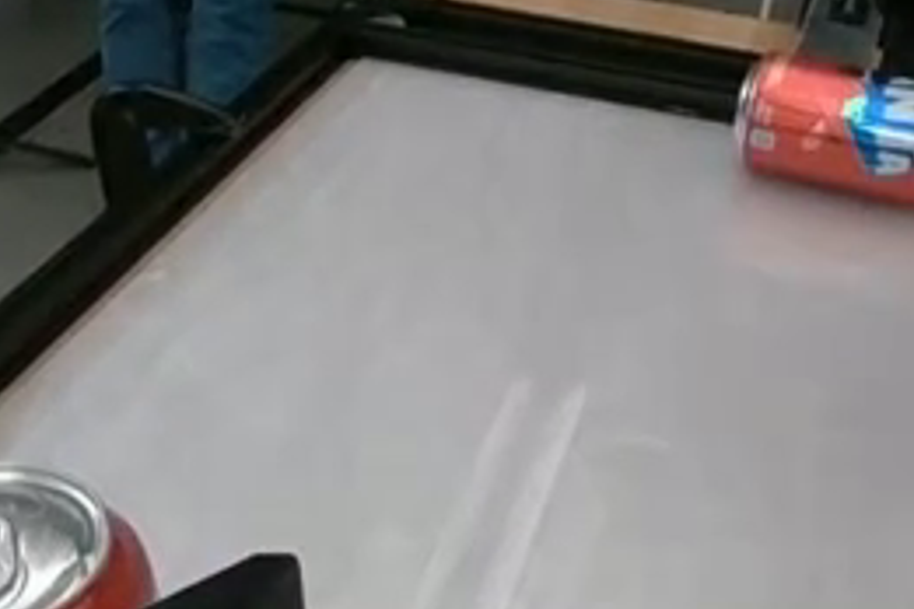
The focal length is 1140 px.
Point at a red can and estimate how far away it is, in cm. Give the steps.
Location: (852, 131)
Edges: (841, 188), (864, 75)
Size in pixels = √((864 − 841)² + (188 − 75)²) = 115 px
True size ≈ 6.0 cm
Distance = focal length × true size ÷ size in pixels = 1140 × 6.0 ÷ 115 = 59.5 cm
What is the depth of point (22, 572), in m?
0.246
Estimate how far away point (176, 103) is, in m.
0.592
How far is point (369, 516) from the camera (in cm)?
43.4
